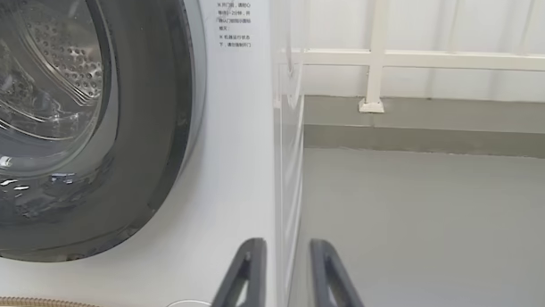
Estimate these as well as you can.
| the spot at (533, 78) distance from viewpoint (mm) | 1226 |
| Distance (the spot at (533, 78), the spot at (181, 256)) (mm) | 1149 |
| closest between the spot at (412, 71) and the spot at (142, 288) | spot at (142, 288) |
